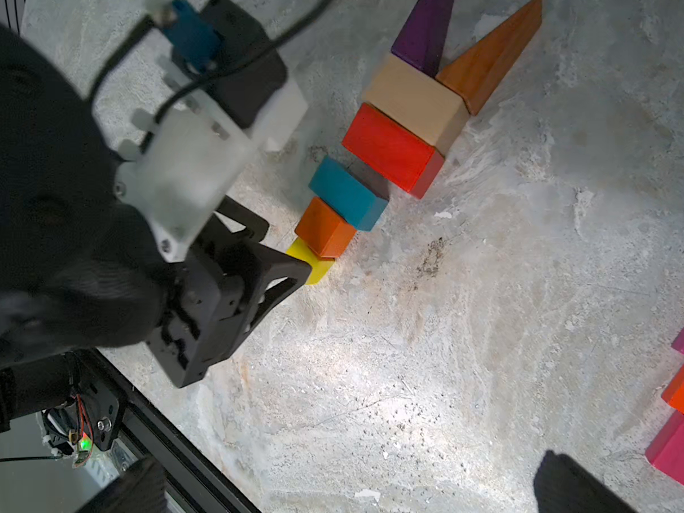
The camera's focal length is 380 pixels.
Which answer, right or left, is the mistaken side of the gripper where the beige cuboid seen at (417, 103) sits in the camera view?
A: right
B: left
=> B: left
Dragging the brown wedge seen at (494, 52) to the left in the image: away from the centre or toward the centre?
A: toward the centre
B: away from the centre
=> A: toward the centre
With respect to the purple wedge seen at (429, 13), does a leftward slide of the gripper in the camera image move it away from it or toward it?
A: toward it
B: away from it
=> B: away from it
